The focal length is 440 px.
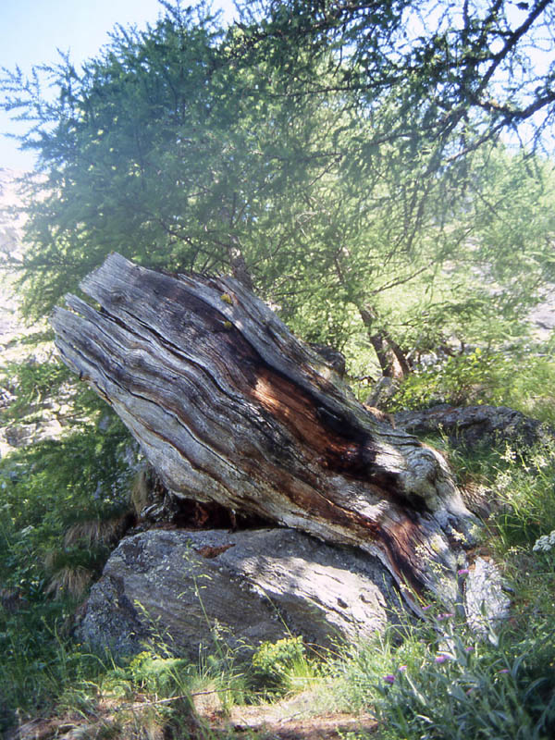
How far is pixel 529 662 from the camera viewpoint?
2043mm

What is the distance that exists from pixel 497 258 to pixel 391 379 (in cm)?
248

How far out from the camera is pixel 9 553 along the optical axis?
558 cm

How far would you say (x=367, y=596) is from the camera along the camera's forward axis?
3637 mm

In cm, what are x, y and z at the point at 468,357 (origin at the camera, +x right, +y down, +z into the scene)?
(266, -17, 618)

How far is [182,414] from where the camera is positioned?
4.45 metres

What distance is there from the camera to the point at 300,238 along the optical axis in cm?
738

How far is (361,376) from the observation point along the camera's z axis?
9.30 metres

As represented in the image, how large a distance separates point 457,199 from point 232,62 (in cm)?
331

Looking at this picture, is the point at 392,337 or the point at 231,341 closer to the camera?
the point at 231,341

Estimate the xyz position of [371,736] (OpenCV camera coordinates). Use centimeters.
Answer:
(43, 170, 205)

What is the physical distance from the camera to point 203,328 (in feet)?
16.2

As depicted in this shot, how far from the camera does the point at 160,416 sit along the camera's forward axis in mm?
4566

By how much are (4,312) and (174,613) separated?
2717 centimetres

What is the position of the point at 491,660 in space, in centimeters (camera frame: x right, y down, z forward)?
(103, 140, 214)

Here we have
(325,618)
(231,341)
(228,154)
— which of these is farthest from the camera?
(228,154)

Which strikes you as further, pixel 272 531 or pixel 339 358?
pixel 339 358

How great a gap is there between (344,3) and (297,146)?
61.7 inches

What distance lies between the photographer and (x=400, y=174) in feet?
17.7

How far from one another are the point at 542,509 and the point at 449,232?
5521mm

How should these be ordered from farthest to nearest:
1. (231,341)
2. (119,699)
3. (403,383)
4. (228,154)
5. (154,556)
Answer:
1. (403,383)
2. (228,154)
3. (231,341)
4. (154,556)
5. (119,699)

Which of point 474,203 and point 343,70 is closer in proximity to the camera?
point 343,70

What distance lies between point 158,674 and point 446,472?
3.23 meters
